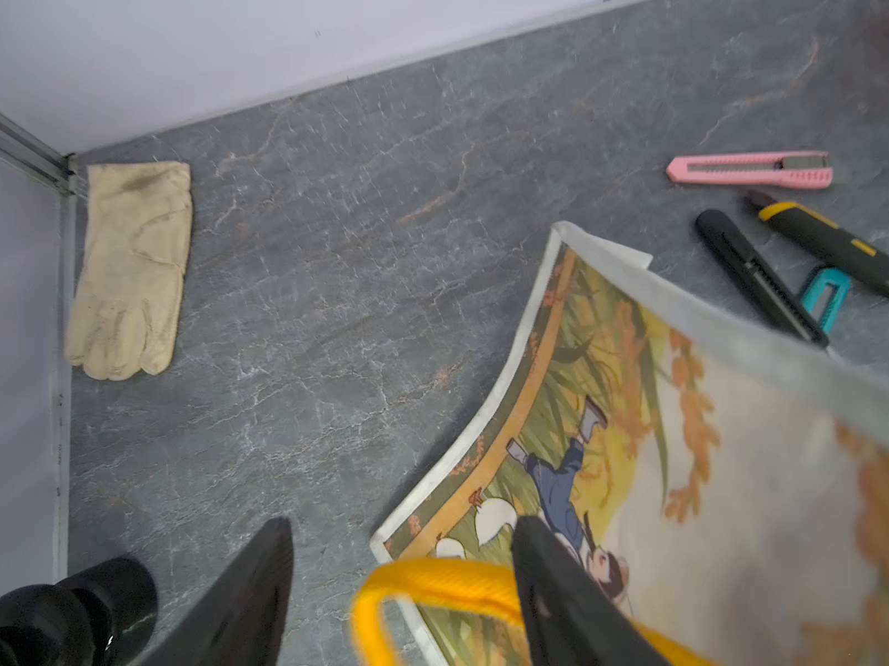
Is the black knife at (760, 279) sitting left or right of the fingertips?
right
From the fingertips, how far forward (along the gripper axis) is the black knife at (760, 279)?
26.5 centimetres
